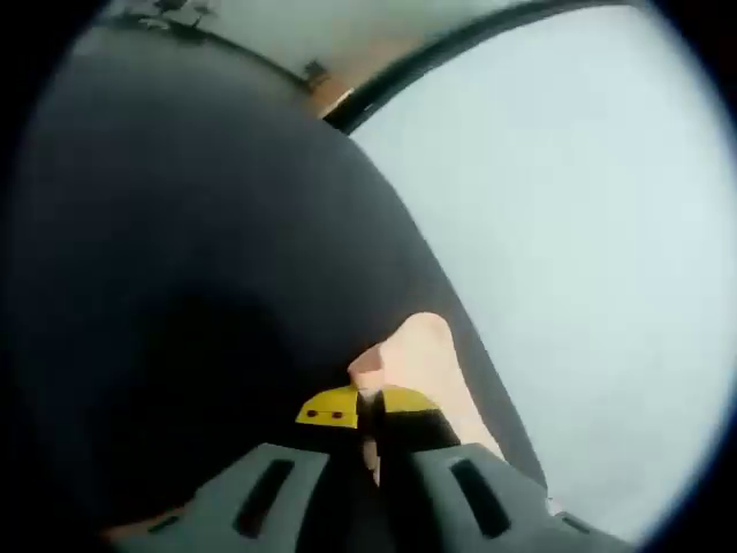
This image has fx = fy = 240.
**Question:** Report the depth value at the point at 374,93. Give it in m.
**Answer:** About 0.475m

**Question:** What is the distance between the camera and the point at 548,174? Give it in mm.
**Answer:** About 374mm

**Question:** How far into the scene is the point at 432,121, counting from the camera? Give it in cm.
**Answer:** About 45.7cm

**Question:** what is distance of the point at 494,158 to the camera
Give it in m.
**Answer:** About 0.420m

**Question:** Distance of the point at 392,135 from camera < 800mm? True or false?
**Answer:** True

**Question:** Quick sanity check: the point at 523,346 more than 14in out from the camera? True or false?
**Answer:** True

